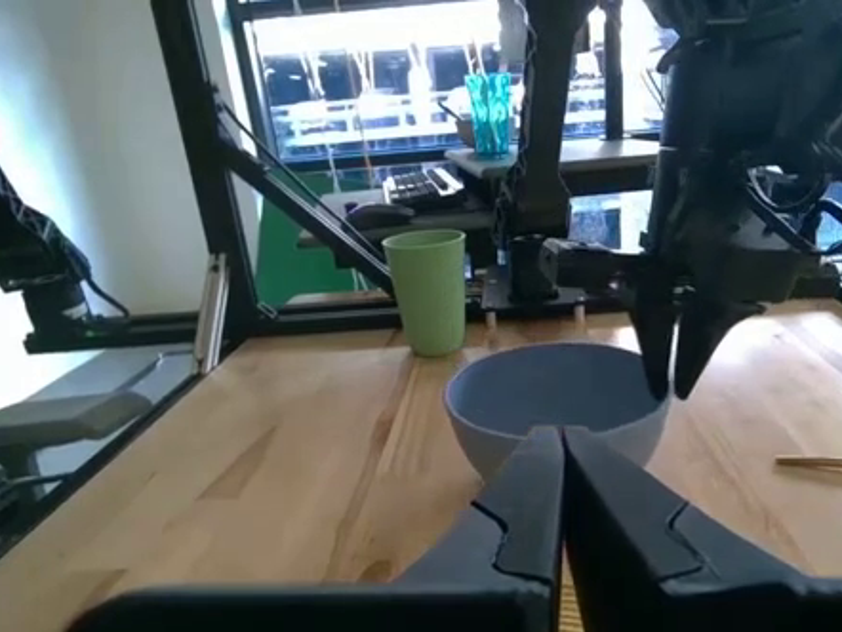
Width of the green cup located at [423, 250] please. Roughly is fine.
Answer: 69 millimetres
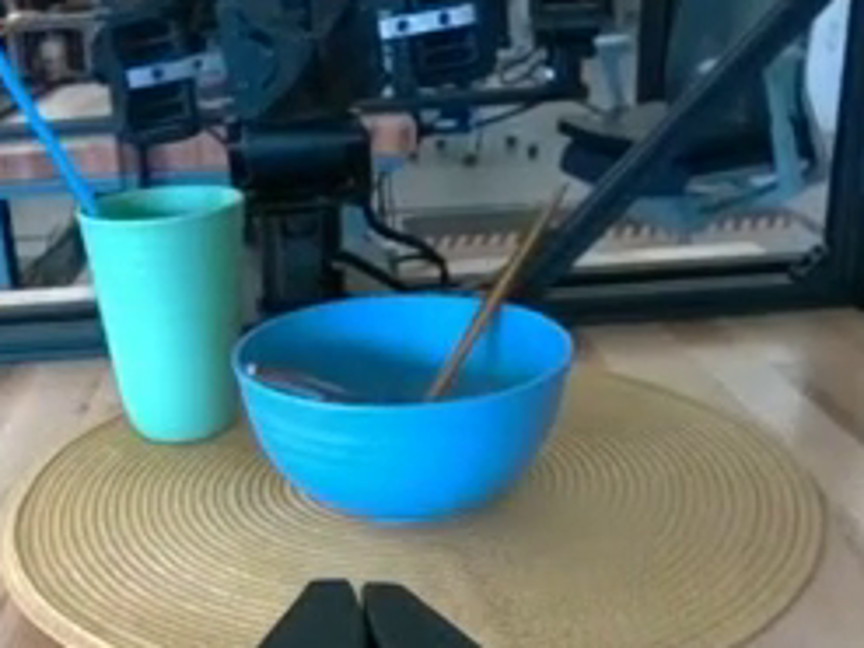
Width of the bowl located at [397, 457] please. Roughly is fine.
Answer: 134 millimetres
